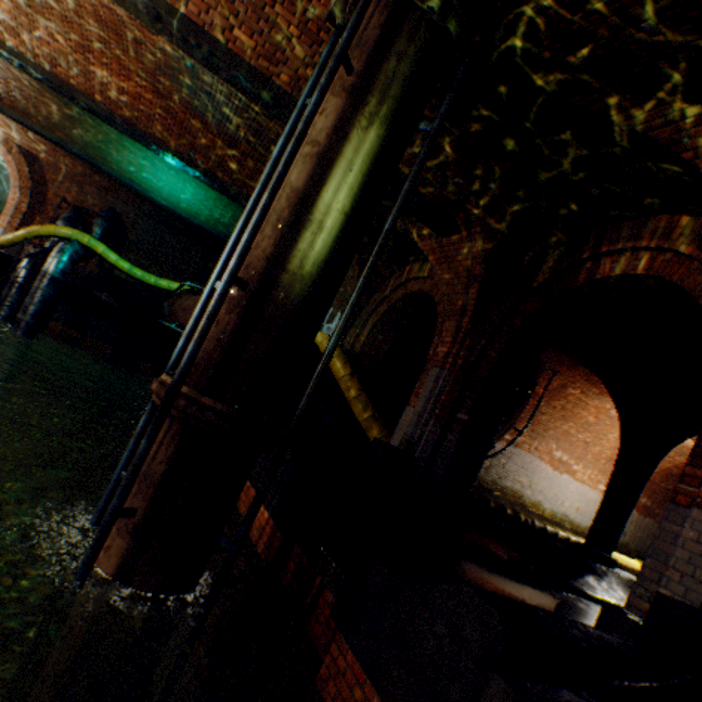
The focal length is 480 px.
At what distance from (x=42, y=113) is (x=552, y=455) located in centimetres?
1825

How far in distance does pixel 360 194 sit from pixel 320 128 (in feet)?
2.19

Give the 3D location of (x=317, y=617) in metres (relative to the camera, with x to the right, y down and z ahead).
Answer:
(-0.34, 2.68, 4.60)

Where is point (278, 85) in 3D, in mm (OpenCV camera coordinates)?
(-960, -3493, 6542)

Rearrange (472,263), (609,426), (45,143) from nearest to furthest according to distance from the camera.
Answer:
1. (472,263)
2. (609,426)
3. (45,143)

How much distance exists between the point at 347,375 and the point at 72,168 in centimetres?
1480

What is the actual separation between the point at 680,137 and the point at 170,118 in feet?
29.0

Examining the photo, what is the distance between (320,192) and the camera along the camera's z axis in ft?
14.1

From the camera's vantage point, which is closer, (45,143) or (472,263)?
(472,263)

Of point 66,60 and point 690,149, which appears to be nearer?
point 690,149

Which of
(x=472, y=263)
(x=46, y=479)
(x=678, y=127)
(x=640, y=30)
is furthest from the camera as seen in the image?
(x=46, y=479)

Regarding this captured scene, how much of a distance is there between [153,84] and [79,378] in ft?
38.3

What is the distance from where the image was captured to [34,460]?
15.3m

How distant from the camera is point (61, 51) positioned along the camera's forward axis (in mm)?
9059

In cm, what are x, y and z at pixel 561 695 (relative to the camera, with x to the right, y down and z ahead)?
(121, 199, 264)

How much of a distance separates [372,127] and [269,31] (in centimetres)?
255

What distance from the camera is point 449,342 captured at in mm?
8198

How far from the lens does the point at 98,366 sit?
56.3 ft

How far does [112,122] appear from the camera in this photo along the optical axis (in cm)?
1039

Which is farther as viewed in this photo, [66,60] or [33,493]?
[33,493]

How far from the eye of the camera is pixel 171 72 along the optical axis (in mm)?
8224

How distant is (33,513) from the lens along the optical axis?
12.4 m

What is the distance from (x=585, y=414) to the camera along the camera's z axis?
50.2 feet
